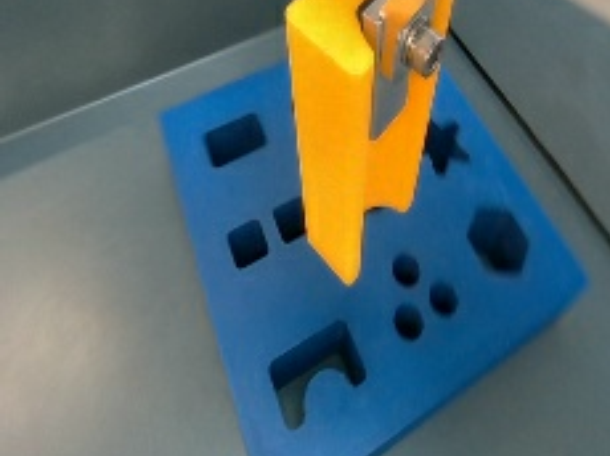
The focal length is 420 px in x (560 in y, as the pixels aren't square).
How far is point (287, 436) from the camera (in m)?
0.222
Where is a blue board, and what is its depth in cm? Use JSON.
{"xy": [324, 377], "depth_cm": 23.7}
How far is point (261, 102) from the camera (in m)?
0.328
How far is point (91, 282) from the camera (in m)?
0.307
